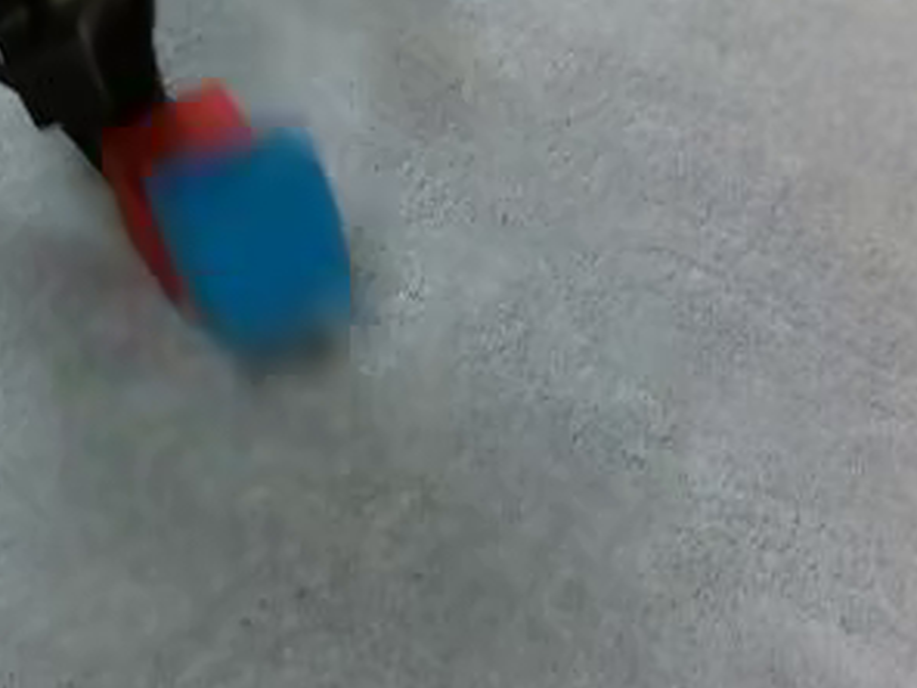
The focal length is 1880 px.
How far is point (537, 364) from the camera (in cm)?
51.1
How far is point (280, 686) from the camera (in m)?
0.46
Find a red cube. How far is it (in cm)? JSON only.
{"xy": [165, 150], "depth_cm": 50.5}
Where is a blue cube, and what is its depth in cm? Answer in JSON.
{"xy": [258, 237], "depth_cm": 48.5}
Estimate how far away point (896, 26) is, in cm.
57.4
